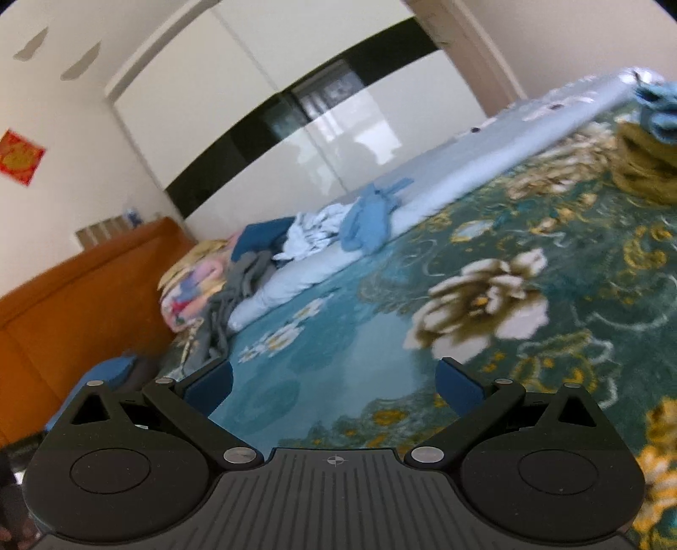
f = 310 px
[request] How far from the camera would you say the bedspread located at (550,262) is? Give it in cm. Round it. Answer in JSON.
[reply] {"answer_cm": 24}
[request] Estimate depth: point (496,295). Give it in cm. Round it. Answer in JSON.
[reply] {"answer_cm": 26}
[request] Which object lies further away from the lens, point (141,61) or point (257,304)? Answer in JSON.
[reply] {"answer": "point (141,61)"}
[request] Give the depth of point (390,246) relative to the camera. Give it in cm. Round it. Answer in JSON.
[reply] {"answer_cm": 61}
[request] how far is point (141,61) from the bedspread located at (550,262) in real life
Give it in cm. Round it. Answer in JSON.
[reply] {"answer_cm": 278}
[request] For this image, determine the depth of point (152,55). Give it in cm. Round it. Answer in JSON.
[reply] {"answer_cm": 159}
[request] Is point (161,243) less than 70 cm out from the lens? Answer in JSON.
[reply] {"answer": false}
